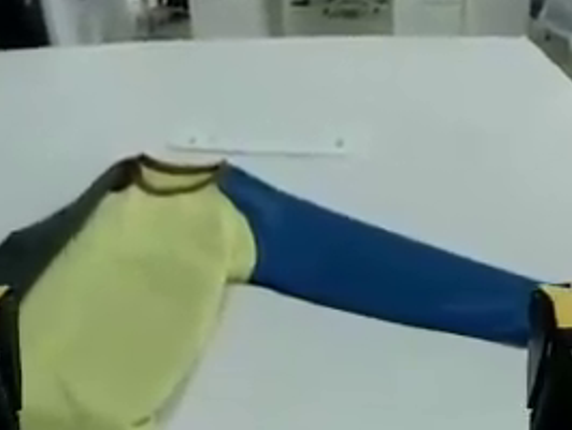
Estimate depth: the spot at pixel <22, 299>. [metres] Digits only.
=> 0.427
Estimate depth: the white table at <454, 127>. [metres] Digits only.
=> 0.685
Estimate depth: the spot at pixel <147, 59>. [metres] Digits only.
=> 1.095
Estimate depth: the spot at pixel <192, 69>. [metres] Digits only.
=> 0.996
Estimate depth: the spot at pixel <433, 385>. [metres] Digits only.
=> 0.344
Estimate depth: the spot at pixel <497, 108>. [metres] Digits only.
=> 0.722
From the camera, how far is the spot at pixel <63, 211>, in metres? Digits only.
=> 0.547
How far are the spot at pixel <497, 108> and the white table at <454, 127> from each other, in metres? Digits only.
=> 0.115
